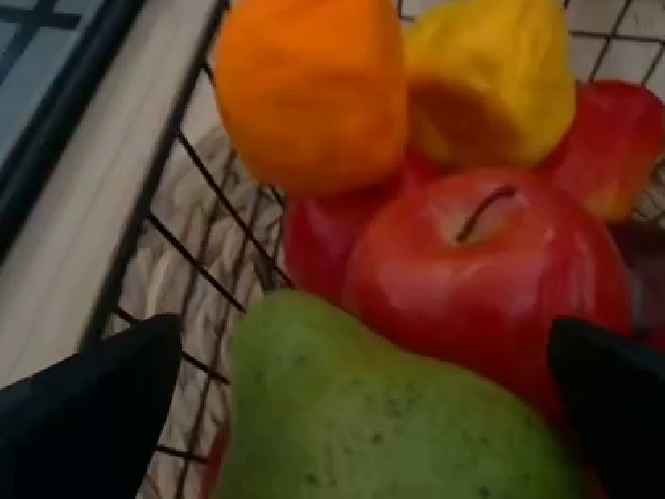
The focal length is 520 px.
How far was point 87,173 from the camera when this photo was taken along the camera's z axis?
31.3 centimetres

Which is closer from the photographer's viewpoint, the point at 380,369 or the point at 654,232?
the point at 380,369

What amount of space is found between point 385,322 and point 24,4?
222.0 cm

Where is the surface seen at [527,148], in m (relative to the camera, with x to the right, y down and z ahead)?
(0.073, -0.038, 0.196)

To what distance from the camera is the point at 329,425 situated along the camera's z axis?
89 millimetres

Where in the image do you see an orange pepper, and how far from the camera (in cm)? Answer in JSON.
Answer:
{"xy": [311, 76], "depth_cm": 14.5}

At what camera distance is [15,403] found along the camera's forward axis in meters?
0.066

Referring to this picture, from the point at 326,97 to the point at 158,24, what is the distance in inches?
10.82

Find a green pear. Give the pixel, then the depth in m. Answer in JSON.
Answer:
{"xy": [390, 432], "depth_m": 0.087}

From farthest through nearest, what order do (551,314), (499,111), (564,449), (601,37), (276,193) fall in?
(601,37), (276,193), (499,111), (551,314), (564,449)

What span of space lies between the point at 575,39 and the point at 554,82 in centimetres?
19.7

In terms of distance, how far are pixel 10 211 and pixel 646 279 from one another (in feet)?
1.043

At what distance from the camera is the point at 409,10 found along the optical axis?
1.210 ft

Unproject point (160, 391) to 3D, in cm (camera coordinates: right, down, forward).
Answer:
(-3.2, 2.6, 9.5)

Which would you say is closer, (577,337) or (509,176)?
(577,337)

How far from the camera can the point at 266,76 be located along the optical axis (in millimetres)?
148

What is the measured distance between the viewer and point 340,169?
6.41 inches

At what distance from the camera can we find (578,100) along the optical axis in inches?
9.16

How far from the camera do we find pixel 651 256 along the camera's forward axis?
0.183 m
